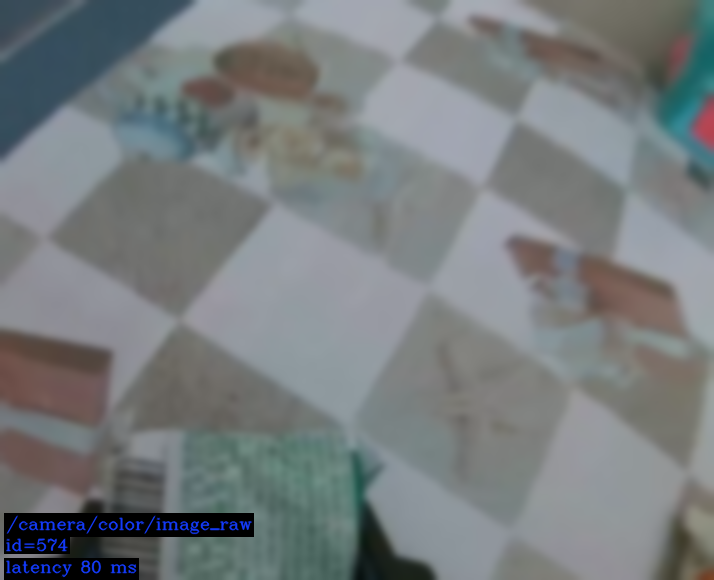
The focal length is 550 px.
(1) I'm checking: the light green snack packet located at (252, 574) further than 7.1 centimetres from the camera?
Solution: yep
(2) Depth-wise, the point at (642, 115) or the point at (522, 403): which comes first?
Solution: the point at (522, 403)
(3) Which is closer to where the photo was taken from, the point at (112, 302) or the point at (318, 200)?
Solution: the point at (112, 302)
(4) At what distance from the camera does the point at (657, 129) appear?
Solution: 30.2 centimetres
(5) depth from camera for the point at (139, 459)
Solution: 10.0 centimetres
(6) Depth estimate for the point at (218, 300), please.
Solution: 18.9 centimetres
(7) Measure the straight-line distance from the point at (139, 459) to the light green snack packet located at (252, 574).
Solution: 3.3 centimetres
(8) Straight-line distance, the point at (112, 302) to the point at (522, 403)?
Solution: 15.0 centimetres
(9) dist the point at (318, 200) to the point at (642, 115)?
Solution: 23.1 centimetres
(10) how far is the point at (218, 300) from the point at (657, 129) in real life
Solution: 28.9 centimetres
